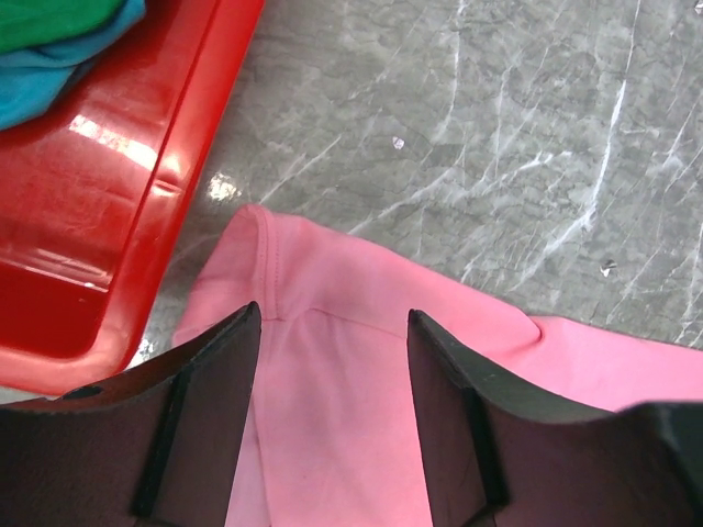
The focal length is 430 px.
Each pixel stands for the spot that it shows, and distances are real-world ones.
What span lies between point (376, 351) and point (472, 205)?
105 mm

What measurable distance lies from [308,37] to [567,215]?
19.6 cm

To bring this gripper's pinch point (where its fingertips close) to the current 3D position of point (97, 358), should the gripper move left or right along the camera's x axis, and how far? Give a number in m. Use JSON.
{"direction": "left", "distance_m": 0.074}

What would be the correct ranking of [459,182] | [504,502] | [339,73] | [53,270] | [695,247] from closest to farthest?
[504,502]
[53,270]
[339,73]
[459,182]
[695,247]

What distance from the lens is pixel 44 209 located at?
190 millimetres

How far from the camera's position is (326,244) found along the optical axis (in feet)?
0.740

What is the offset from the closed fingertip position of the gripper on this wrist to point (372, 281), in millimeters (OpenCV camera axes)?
(19, -9, 88)

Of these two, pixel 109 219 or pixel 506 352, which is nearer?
pixel 109 219

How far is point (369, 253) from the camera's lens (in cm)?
23.4

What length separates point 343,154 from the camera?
23.3cm

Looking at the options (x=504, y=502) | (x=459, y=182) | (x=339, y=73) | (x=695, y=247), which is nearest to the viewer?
(x=504, y=502)

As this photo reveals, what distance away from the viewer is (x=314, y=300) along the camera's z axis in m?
0.230

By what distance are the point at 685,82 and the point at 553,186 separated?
0.136 m

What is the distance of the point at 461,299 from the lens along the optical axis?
25.6 cm

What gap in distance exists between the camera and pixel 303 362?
0.229 m

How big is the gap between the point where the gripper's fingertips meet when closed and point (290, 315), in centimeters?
8.4

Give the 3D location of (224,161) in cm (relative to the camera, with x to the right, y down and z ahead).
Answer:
(-6.3, -5.2, 21.5)

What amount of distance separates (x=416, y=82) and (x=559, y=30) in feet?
0.351

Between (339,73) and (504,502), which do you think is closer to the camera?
(504,502)

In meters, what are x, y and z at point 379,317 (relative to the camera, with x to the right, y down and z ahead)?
(0.017, 0.029, 0.241)

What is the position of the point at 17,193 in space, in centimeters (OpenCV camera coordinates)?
(-14.6, -3.2, 18.6)

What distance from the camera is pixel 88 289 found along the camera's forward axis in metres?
0.196

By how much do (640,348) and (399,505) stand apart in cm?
21.0

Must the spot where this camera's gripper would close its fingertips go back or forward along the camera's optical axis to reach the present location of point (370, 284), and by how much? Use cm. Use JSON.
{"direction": "forward", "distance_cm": 8.8}

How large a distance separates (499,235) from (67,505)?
10.02 inches

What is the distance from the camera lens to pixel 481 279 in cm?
26.8

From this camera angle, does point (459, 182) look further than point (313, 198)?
Yes
